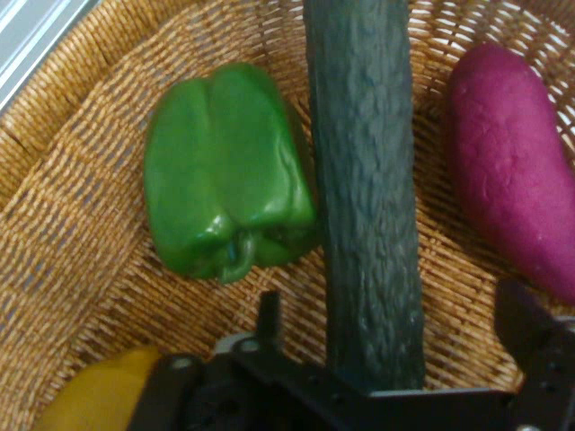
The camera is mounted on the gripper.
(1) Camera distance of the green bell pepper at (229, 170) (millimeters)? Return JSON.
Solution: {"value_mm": 200}
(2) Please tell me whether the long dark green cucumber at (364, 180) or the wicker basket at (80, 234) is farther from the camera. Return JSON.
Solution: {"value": "wicker basket"}
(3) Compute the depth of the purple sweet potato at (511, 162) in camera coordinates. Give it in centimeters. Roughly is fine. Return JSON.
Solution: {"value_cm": 22}
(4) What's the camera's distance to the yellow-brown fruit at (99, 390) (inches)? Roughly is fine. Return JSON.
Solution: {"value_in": 8}
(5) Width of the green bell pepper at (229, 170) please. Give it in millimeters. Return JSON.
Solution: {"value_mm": 62}
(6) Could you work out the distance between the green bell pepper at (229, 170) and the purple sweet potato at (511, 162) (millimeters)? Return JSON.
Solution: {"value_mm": 111}
